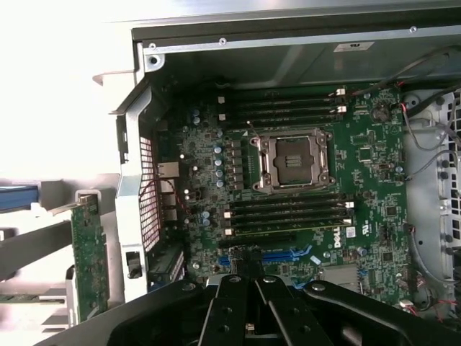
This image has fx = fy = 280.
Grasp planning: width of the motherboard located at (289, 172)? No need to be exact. Approximately 30 centimetres
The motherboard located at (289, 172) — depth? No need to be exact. Approximately 35 centimetres
